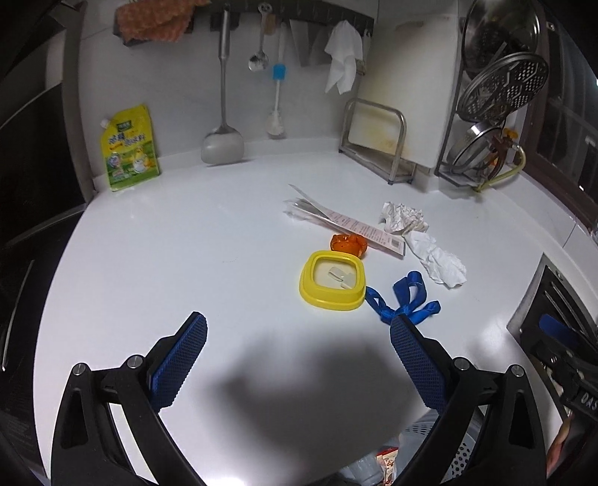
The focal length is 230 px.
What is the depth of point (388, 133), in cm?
43.9
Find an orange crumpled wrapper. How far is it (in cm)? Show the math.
Location: (347, 243)
Edge pixels: (331, 238), (366, 249)
Size in pixels = √((366 - 331)² + (249 - 238)²) = 37 px
Real size ≈ 4.3 cm
Distance from the camera = focal length · real size / size in pixels = 230 · 4.3 / 37 = 26.7 cm
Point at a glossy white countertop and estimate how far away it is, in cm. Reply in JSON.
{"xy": [186, 243], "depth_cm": 27.7}
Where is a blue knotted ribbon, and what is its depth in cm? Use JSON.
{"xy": [404, 299], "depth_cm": 21.8}
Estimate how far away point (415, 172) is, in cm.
48.1
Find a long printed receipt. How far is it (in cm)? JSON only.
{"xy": [355, 224], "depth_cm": 31.8}
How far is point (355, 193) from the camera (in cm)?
42.2
